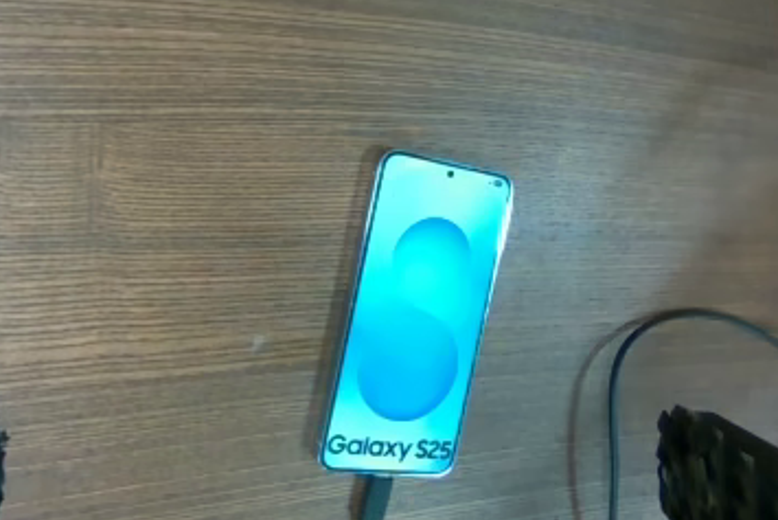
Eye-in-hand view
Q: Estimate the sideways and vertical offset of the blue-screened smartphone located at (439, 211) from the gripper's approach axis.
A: 1.7 inches right; 3.1 inches down
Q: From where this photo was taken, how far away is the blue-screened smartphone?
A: 12.7 inches
